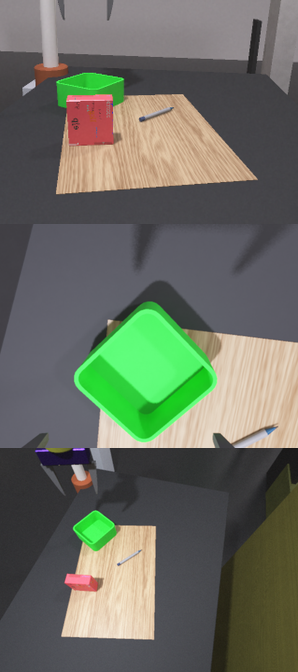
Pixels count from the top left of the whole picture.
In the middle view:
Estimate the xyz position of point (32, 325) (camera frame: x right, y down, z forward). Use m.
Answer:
(-0.128, -0.011, 0.303)

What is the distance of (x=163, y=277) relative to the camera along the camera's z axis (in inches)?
11.19

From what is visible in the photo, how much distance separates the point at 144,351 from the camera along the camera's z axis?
0.995ft

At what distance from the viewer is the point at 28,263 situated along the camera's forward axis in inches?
11.23

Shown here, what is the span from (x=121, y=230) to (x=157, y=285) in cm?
6.7

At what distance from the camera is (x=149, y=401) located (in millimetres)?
319

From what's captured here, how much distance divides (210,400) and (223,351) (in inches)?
2.46

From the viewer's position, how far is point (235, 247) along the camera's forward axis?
27.4cm

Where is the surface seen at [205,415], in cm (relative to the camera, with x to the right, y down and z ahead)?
(6.8, 9.5, 32.5)

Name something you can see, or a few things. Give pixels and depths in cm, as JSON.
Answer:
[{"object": "pen", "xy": [243, 444], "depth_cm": 32.5}, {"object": "tray", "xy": [146, 373], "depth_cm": 31.0}]

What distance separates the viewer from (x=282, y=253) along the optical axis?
0.27m

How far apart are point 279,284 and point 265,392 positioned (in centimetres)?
12.5

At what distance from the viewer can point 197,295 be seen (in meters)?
0.29

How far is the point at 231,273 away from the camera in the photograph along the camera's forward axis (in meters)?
0.28
